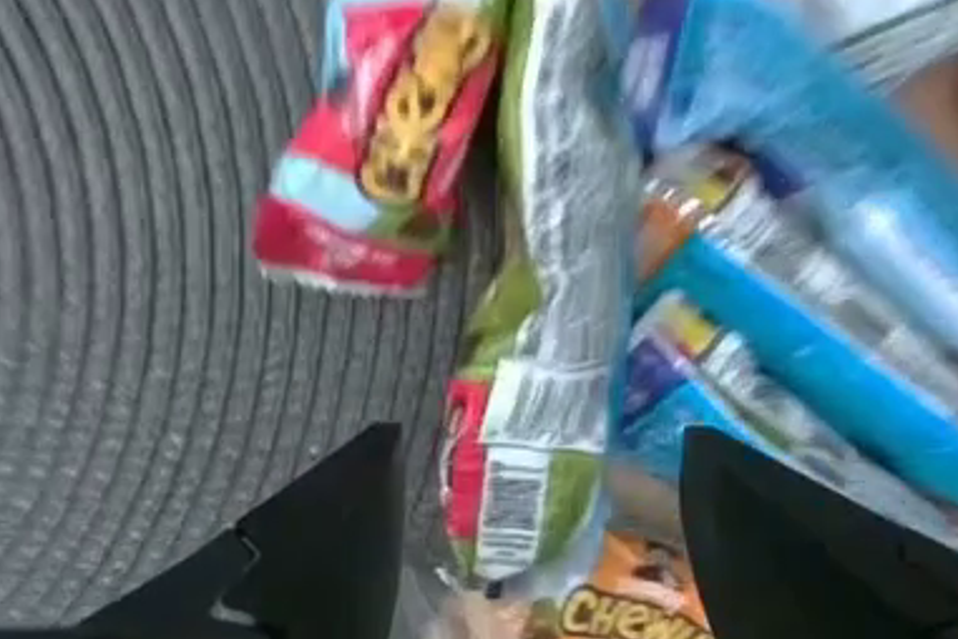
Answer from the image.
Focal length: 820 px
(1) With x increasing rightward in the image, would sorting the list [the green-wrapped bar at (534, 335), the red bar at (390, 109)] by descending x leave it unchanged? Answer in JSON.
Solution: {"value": "yes"}
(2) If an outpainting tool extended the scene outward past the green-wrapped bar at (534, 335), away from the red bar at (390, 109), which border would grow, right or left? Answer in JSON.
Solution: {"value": "right"}
